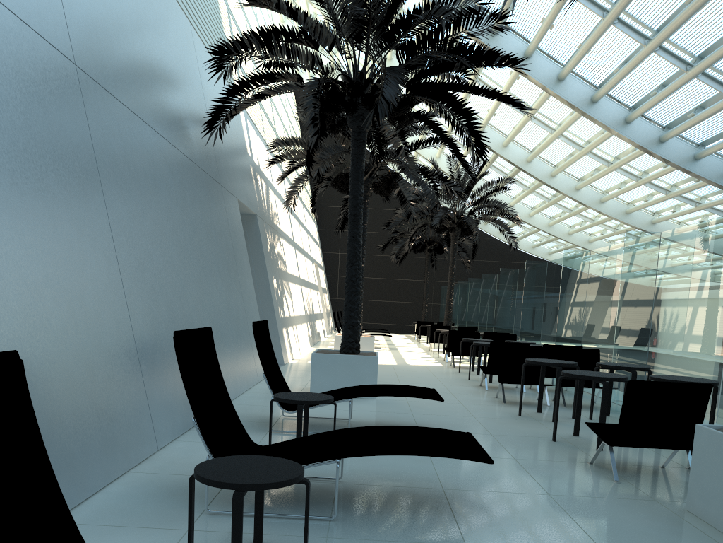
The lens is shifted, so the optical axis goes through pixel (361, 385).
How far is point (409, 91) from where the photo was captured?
29.7 feet

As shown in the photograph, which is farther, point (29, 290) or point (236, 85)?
point (236, 85)

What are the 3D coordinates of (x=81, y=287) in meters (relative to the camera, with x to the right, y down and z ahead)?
(-2.05, -0.72, 4.51)

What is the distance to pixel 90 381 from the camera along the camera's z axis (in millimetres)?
4396

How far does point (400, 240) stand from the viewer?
110ft

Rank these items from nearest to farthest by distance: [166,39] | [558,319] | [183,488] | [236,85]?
[183,488] → [166,39] → [236,85] → [558,319]

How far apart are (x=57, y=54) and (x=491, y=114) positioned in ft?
54.6

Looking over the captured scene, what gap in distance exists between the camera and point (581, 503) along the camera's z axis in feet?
15.0

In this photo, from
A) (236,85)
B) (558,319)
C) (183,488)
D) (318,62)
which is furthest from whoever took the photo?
(558,319)

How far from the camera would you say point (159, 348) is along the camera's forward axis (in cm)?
591

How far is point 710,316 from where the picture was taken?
745cm

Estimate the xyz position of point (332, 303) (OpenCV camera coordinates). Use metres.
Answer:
(-1.62, -4.56, 34.06)

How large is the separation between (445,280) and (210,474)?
31.9 meters

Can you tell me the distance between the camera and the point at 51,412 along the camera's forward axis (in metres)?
3.82

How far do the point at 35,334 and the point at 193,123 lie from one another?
615 cm

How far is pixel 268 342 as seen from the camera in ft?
23.3

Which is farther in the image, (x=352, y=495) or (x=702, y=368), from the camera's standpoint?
(x=702, y=368)

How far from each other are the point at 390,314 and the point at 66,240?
30.1 metres

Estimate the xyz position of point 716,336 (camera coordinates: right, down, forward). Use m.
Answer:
(4.21, -0.59, 7.31)

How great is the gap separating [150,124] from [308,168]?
4.43m

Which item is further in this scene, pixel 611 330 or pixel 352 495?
pixel 611 330

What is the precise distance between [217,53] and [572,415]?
21.6 ft

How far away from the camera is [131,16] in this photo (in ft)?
22.2
